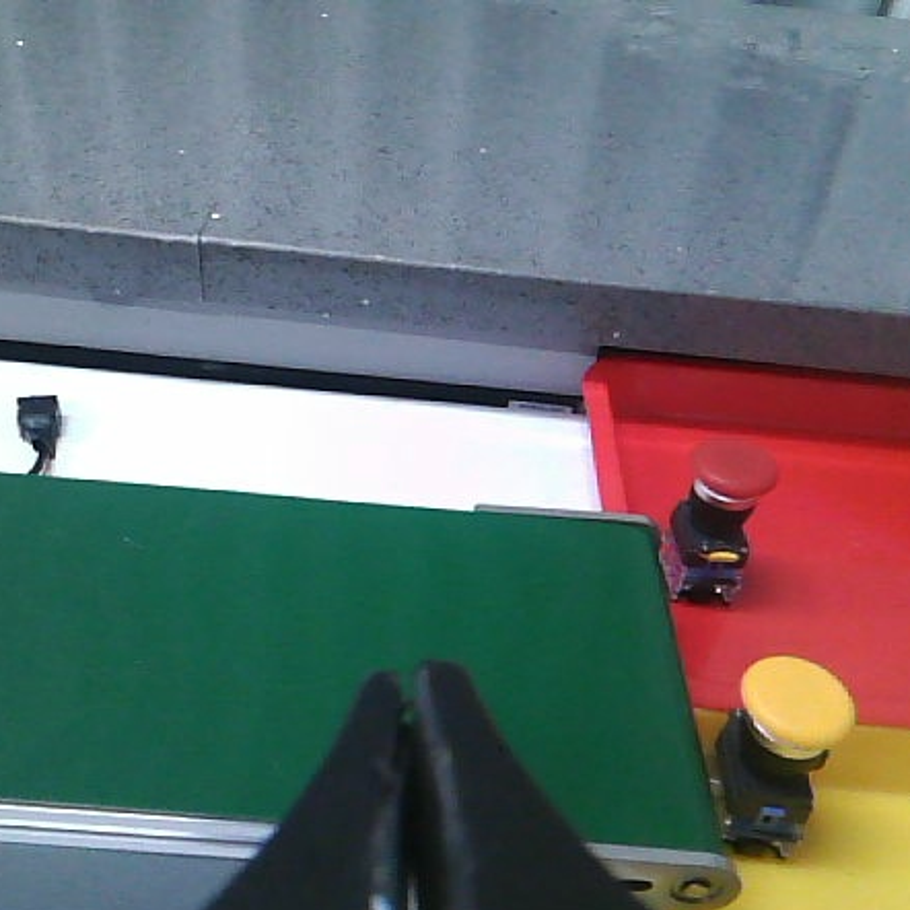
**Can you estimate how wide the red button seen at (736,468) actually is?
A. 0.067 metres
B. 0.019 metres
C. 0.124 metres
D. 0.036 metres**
D.

